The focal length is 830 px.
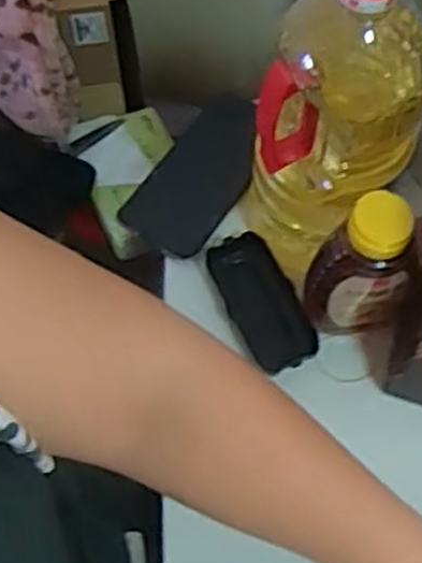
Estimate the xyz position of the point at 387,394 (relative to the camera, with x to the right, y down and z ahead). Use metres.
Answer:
(0.131, 0.083, 0.630)

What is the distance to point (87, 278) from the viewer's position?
15.35 inches

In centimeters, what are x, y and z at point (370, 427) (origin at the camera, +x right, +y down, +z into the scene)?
(11.9, 10.7, 63.3)

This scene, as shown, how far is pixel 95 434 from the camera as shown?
0.40 metres

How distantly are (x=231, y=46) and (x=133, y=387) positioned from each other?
0.58 m

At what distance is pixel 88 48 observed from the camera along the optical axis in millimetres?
770

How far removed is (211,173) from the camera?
2.229 ft

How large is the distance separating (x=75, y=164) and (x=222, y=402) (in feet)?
1.46

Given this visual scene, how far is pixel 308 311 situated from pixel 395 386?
0.08 meters

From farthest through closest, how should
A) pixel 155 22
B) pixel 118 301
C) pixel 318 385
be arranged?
pixel 155 22 → pixel 318 385 → pixel 118 301

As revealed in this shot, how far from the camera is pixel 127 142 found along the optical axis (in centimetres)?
81.7

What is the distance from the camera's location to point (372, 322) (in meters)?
0.63

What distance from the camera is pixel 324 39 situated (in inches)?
19.62

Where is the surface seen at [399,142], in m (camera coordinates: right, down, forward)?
(0.124, -0.091, 0.537)

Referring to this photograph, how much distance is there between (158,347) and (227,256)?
0.26m

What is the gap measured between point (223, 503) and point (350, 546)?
0.07 metres

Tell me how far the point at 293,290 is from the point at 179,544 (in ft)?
0.68

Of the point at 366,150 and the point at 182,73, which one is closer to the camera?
the point at 366,150

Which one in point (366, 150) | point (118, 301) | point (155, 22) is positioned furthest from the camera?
point (155, 22)

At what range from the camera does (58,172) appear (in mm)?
803

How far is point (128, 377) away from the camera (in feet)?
1.29

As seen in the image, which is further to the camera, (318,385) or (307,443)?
(318,385)

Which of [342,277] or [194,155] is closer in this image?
[342,277]
